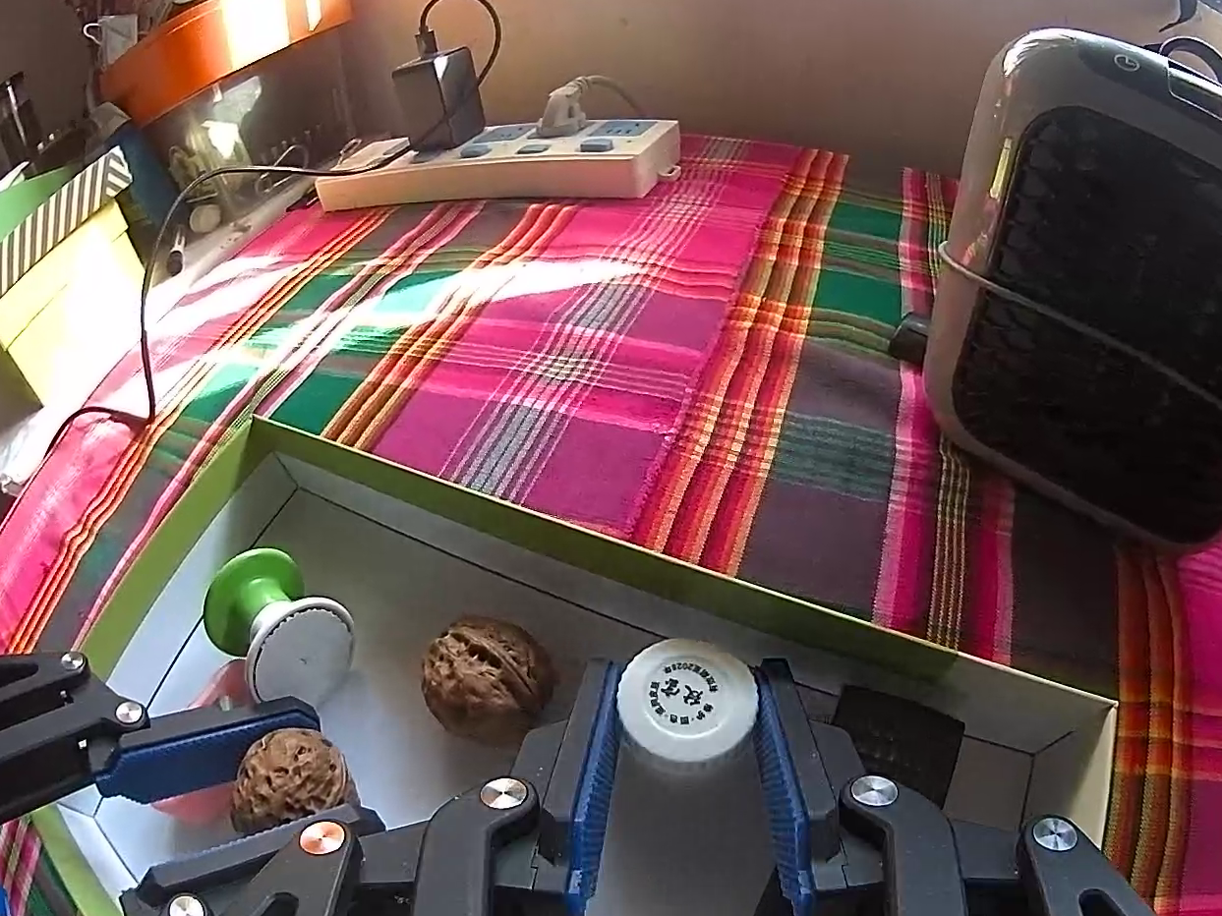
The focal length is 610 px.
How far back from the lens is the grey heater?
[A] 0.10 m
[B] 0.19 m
A
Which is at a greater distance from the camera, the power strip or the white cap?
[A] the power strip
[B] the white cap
A
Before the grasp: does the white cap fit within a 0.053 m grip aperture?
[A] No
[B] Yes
B
